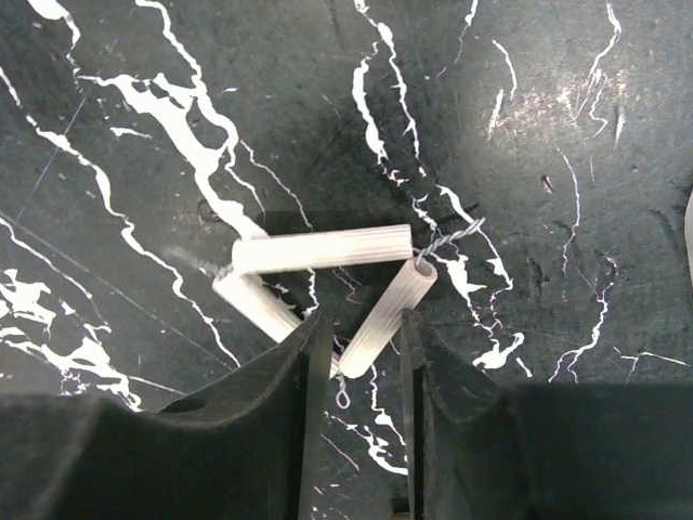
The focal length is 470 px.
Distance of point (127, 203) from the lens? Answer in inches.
6.2 inches.
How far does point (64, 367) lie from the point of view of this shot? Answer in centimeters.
20.7 centimeters.
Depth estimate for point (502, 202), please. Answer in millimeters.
136 millimeters.
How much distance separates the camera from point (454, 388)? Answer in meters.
0.082 meters.
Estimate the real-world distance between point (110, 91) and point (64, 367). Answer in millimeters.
127 millimeters.
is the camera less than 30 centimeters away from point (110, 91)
Yes.
